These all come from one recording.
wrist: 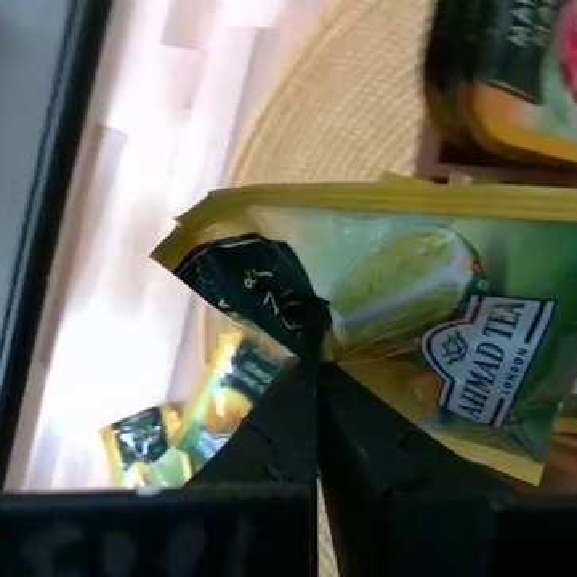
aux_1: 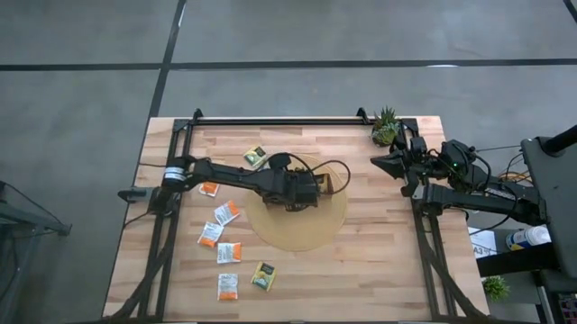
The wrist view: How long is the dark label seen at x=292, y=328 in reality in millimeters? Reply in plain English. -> Estimated 30 millimeters.
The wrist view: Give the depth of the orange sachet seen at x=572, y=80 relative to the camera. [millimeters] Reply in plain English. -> 126 millimeters from the camera.
